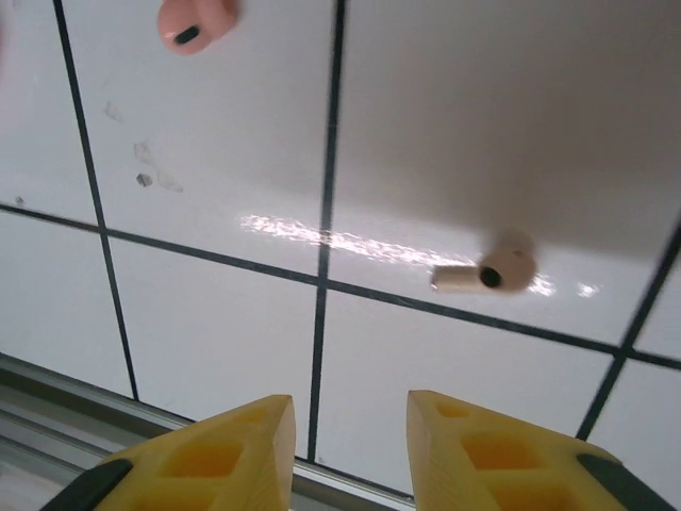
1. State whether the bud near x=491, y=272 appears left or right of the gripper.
right
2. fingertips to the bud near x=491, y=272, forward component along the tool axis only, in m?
0.037m
